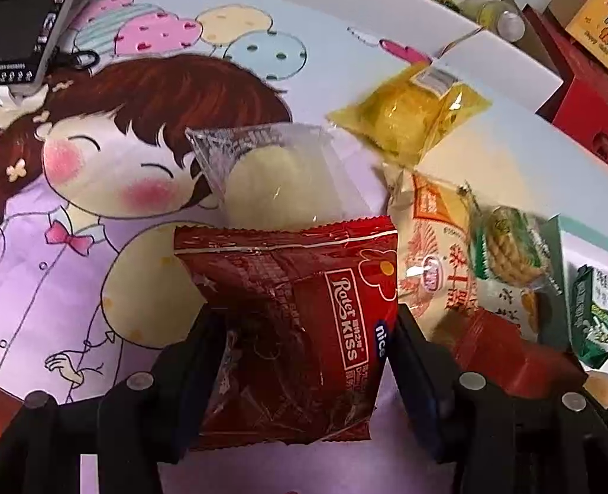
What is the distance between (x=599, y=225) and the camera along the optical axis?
28.0cm

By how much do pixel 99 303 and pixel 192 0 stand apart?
10.16 inches

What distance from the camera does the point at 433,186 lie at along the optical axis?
0.186m

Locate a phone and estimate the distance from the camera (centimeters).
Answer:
(31, 6), 16.3 centimeters

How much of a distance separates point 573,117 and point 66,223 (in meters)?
0.563

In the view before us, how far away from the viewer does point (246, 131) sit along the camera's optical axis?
0.158 m

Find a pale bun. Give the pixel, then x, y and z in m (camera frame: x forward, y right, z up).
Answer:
(274,179), at (0.144, -0.012, 0.027)

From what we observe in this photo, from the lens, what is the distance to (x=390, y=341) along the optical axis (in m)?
0.105

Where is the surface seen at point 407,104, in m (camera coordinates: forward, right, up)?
(0.195, 0.061, 0.082)

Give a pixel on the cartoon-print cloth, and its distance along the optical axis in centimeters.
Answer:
(7,262), 13.3 centimeters

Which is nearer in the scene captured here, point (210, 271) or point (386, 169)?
point (210, 271)

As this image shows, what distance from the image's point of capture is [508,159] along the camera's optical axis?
269 millimetres

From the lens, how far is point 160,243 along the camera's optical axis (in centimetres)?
15.9

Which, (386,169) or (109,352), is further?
(386,169)

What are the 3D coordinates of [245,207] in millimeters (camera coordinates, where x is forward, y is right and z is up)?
(144, -24, 16)

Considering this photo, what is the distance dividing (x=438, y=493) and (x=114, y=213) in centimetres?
21.2

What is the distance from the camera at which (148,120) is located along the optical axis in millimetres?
185

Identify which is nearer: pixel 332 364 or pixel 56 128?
pixel 332 364

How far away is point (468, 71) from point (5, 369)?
46.9cm

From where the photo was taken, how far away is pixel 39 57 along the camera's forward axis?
0.167m
